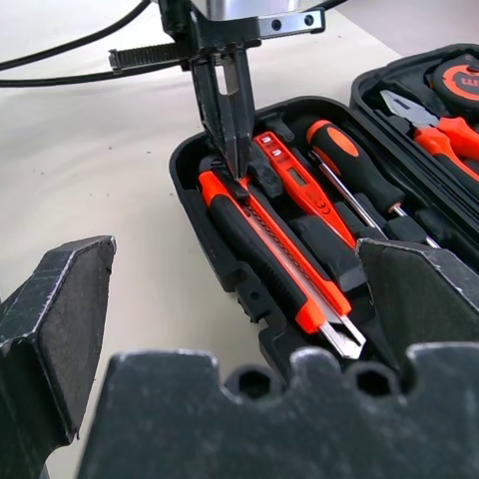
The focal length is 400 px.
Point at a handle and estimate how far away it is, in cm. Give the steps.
Position in the image: (345, 157)
Edge pixels: (342, 178), (366, 154)
Size in pixels = sqrt((366 - 342)^2 + (178 - 154)^2) = 34 px
Actual size ≈ 2.2 cm
Depth = focal length * actual size / size in pixels = 400 * 2.2 / 34 = 25.9 cm
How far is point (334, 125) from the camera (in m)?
0.28
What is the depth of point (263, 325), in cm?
22.3
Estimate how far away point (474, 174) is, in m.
0.24
